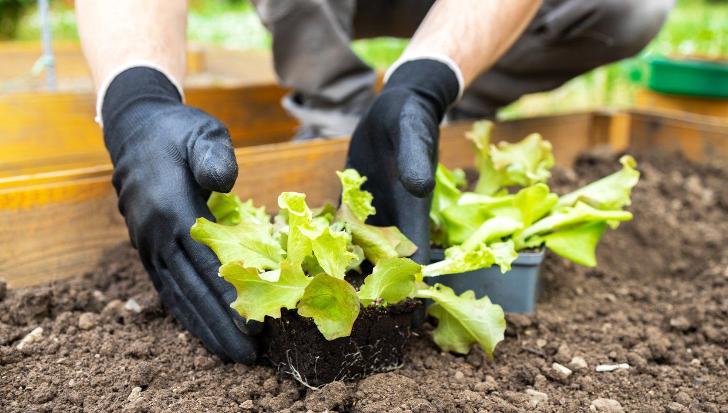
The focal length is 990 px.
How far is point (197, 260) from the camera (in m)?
0.680
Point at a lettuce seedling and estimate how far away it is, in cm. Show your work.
Location: (327, 256)
Edges: (190, 230), (501, 309)
Span in pixels = sqrt((501 - 190)**2 + (309 - 230)**2) = 321 px
Real span ~ 21.0 cm
Depth = focal length * real span / span in pixels = 990 * 21.0 / 321 = 64.8 cm
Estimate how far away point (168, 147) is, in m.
0.710
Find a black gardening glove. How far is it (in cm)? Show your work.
Location: (174, 200)
Edges: (137, 67), (222, 358)
Span in pixels = sqrt((222 - 137)**2 + (358 - 67)**2) = 303 px
Real span ~ 21.6 cm
Depth = focal length * real span / span in pixels = 990 * 21.6 / 303 = 70.6 cm
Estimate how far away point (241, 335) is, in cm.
67.0
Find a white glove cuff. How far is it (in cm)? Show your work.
Location: (123, 69)
Edges: (96, 95), (166, 69)
Span in pixels = sqrt((166 - 96)**2 + (95 - 69)**2) = 75 px
Real span ~ 5.9 cm
Depth = focal length * real span / span in pixels = 990 * 5.9 / 75 = 77.9 cm
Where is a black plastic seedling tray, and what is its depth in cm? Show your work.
Location: (499, 284)
Edges: (428, 278), (541, 285)
Span in pixels = sqrt((541 - 428)**2 + (285 - 278)**2) = 113 px
Real span ~ 8.8 cm
Depth = focal length * real span / span in pixels = 990 * 8.8 / 113 = 77.1 cm
